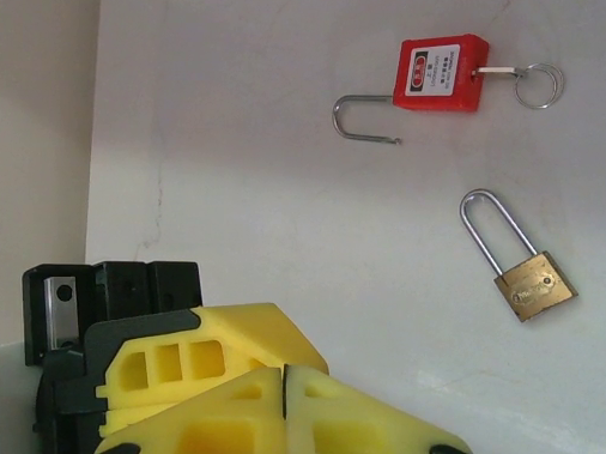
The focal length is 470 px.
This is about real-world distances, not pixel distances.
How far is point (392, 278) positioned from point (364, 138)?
9.6 cm

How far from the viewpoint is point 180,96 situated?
1.581ft

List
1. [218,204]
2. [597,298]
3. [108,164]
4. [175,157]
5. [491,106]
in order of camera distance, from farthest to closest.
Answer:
[108,164] > [175,157] > [218,204] > [491,106] > [597,298]

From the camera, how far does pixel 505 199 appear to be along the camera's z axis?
260 mm

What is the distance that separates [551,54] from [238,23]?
0.267 meters

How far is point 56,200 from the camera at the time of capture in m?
0.665

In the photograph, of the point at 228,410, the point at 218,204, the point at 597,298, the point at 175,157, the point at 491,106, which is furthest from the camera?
the point at 175,157

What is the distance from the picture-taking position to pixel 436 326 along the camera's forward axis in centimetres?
29.0

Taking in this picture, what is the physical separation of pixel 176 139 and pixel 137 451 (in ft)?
1.496

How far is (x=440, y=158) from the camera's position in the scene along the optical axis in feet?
0.939

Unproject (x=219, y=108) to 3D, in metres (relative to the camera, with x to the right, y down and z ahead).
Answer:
(-0.078, -0.111, 0.435)

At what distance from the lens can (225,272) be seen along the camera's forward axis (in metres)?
0.432

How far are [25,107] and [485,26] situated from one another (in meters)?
0.595

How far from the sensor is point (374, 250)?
1.049 feet

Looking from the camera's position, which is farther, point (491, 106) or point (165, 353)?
point (491, 106)

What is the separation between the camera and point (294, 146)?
370 millimetres

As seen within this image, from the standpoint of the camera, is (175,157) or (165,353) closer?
(165,353)

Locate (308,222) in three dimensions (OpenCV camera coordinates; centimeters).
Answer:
(0.4, -0.4, 36.0)

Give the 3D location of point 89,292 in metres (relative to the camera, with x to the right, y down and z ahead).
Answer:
(-0.080, 0.025, 0.172)

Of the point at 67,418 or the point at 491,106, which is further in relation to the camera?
the point at 491,106

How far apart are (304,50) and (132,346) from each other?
0.287 metres

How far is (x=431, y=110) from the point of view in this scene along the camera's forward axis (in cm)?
29.0
